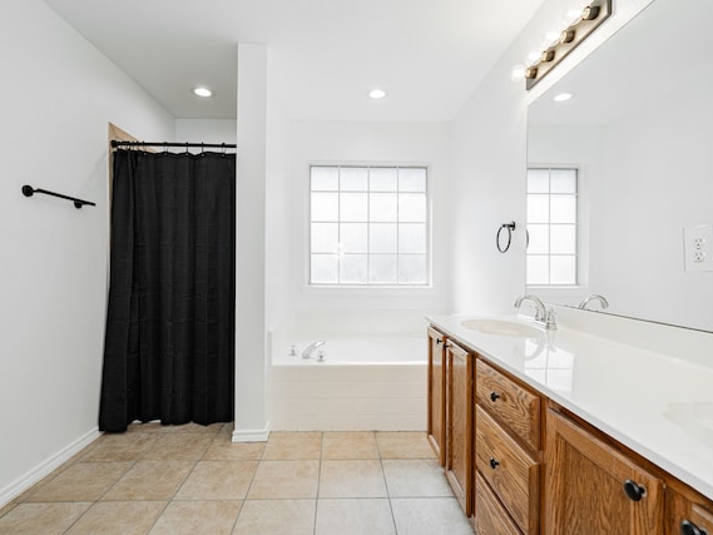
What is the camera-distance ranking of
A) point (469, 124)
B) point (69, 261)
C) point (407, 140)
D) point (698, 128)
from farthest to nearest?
point (407, 140), point (469, 124), point (69, 261), point (698, 128)

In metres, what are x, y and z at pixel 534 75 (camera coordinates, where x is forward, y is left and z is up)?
(2.02, -0.96, 1.03)

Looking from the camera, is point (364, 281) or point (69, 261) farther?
point (364, 281)

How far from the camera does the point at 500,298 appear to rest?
8.11ft

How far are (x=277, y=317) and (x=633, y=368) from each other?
2.33 m

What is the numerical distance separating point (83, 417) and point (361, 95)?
3.01 m

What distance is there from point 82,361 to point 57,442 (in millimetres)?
454

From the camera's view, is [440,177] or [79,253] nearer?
[79,253]

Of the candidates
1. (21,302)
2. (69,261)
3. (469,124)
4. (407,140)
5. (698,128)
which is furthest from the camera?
(407,140)

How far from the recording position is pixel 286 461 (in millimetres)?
2151

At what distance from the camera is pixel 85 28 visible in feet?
7.11

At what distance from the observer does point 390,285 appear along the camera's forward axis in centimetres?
368

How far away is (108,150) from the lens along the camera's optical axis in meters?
2.48

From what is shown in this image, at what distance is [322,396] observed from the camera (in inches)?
100

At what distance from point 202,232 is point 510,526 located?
2297 millimetres

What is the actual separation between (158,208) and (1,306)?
1.06 metres

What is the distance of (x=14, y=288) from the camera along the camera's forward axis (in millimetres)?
1772

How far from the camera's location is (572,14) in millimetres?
1692

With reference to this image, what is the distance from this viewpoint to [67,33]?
2.12 metres

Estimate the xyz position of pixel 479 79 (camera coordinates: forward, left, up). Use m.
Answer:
(2.76, -0.91, 1.39)

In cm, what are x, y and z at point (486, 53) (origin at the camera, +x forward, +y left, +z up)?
(242, -84, 139)

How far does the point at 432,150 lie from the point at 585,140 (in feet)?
6.83

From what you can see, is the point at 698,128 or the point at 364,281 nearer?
the point at 698,128
